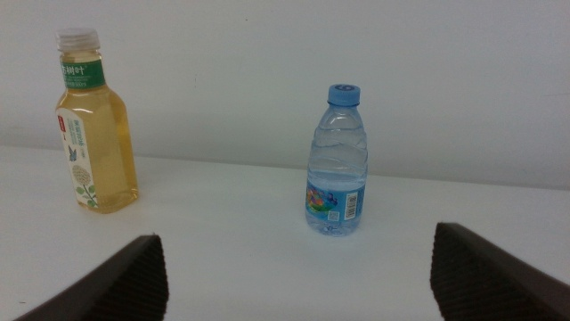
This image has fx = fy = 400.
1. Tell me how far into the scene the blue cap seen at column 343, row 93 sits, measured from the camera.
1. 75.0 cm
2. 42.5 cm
2.
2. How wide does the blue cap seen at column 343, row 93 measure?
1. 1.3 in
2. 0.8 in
1.
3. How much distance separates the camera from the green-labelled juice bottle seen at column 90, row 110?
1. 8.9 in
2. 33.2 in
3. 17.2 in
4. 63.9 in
3.
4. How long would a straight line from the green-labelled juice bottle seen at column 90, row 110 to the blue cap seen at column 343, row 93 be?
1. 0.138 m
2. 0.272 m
2.
